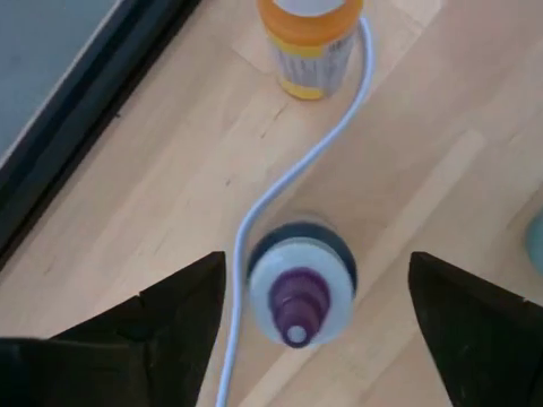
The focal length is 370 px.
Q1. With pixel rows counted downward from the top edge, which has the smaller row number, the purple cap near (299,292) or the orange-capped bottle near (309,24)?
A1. the orange-capped bottle

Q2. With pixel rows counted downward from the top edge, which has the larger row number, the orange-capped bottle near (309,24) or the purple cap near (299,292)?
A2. the purple cap

